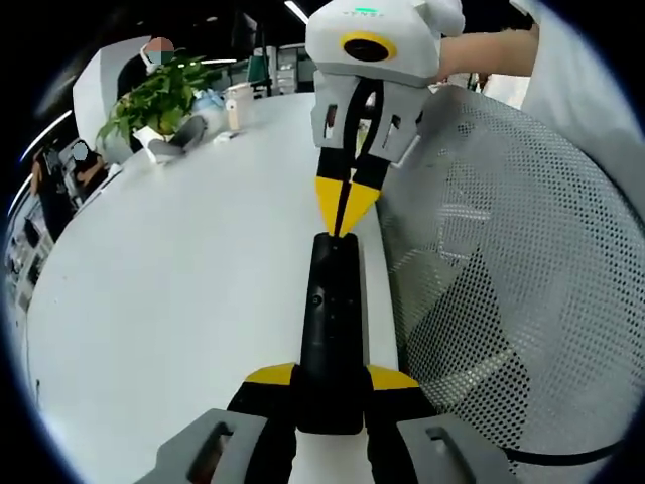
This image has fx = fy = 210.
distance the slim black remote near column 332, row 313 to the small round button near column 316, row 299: 0.5 inches
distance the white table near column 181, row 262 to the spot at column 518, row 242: 11.2 inches
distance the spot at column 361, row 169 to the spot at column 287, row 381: 5.3 inches
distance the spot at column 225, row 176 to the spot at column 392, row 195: 10.1 inches
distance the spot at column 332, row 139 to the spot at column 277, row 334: 5.5 inches
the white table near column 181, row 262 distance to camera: 7.1 inches
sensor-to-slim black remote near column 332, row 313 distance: 5.1 inches
